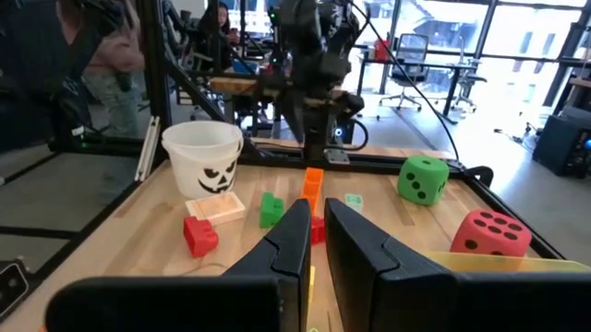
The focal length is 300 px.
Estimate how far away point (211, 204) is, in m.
0.535
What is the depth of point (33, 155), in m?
2.648
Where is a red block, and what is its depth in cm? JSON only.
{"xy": [491, 234], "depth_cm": 40.3}
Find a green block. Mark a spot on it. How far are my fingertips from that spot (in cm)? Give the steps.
Where the fingertips would meet: at (323, 215), depth ≈ 10.9 cm
Green block: at (423, 175), depth ≈ 59.3 cm
Ahead = object depth - fingertip depth = 59.3 - 10.9 = 48.4 cm
Right of the fingertips ≈ 24.4 cm
Down from the fingertips ≈ 0.4 cm
Straight-line distance = sqrt(ahead^2 + right^2 + down^2) = sqrt(48.4^2 + 24.4^2 + 0.4^2) = 54.2 cm
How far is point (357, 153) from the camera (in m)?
0.821
